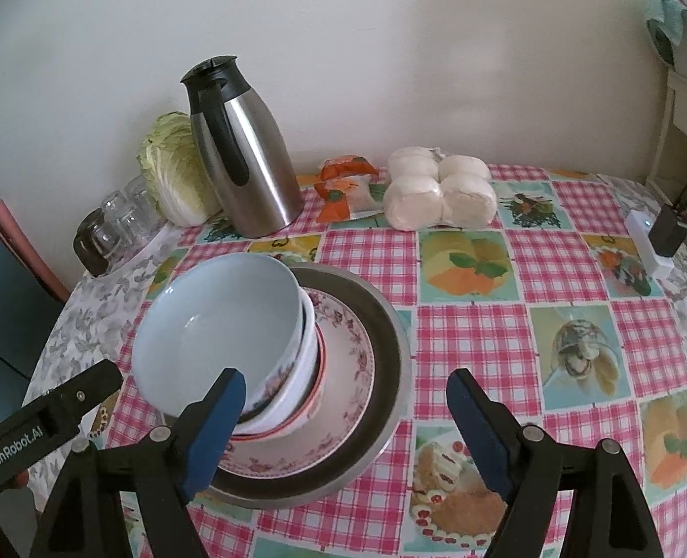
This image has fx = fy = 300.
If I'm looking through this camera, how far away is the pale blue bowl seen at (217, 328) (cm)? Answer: 18.5 cm
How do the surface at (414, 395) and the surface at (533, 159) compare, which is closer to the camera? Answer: the surface at (414, 395)
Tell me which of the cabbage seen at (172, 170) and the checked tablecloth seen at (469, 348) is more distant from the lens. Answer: the cabbage
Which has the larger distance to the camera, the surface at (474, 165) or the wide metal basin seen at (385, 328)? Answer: the surface at (474, 165)
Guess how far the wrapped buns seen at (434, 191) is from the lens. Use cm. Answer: 33.8 cm
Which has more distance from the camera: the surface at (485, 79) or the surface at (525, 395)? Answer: the surface at (485, 79)
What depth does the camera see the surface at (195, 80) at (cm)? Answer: 28.5 cm
